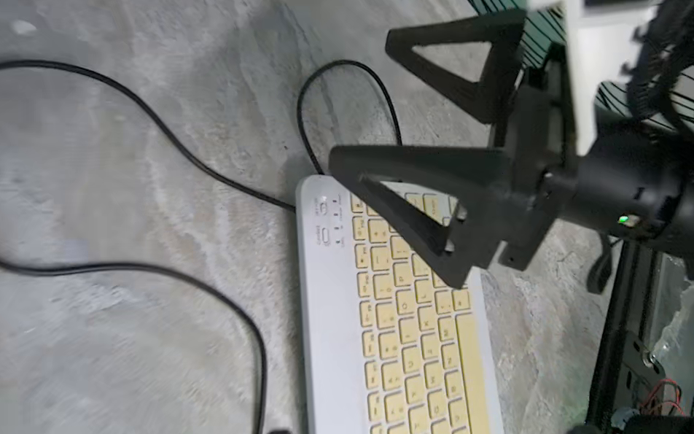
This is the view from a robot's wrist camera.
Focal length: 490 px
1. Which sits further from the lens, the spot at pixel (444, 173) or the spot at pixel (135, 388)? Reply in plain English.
I think the spot at pixel (135, 388).
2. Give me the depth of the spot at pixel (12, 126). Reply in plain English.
Depth: 25.9 centimeters.
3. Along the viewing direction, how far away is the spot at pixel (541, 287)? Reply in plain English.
I'd estimate 41.0 centimeters.
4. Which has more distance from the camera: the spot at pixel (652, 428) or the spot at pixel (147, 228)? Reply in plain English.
The spot at pixel (652, 428) is the more distant one.
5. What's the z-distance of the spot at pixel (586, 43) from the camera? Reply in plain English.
It's 17.6 centimeters away.
